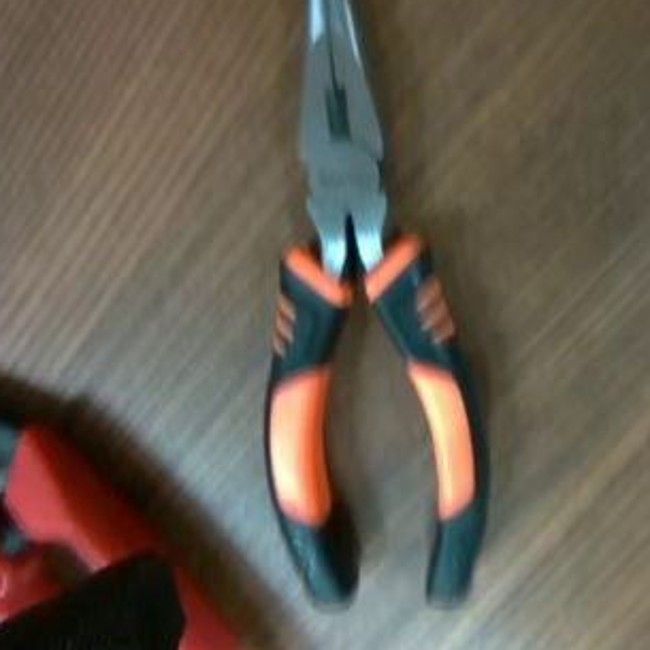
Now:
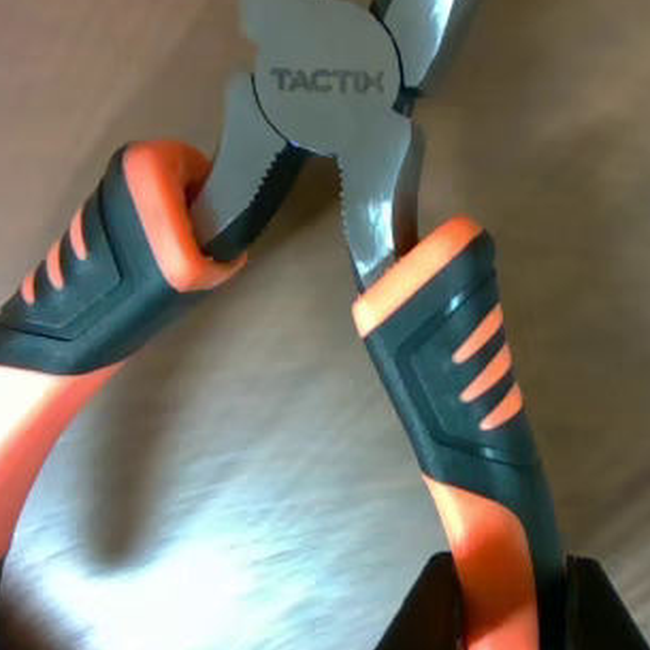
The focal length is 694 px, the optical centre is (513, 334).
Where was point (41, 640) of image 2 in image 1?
[153, 463]
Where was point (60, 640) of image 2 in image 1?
[167, 462]
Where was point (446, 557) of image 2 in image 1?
on the gripper
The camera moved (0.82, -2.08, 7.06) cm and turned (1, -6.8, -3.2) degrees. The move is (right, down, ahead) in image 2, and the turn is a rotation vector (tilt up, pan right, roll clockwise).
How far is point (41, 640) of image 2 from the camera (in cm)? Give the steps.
In image 1: (153, 463)
Lens distortion: too large to triangulate
Depth ~ 12.0 cm
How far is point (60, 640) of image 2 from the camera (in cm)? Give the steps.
In image 1: (167, 462)
Lens distortion: small
Without the rotation = (167, 462) rotated by (-1, 6.8, 3.2) degrees = (257, 451)
Shift in x = 257 - 60 = 197 px
Pixels from centre = 257 - 513 = -256 px
Depth = (focal length * move right - pixels from centre * move ahead) / shift = (694 * 0.82 - (-256) * 7.06) / 197 = (569.08 - (-1807.36)) / 197 = 2376.44 / 197 = 12.1 cm
